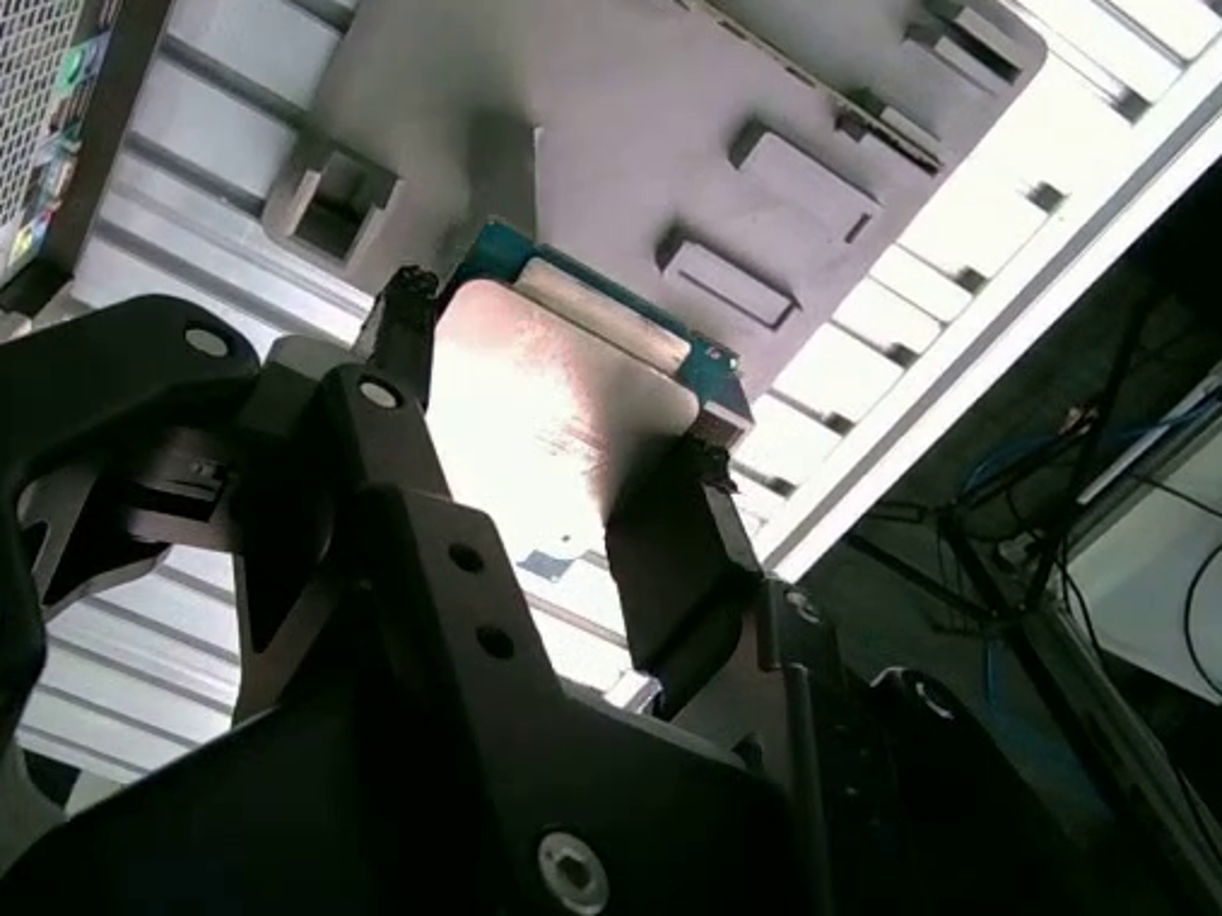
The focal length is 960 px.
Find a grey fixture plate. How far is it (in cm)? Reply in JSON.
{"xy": [492, 15], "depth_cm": 33.2}
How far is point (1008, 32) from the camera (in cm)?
32.5
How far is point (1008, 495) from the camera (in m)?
1.326
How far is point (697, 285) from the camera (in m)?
0.371
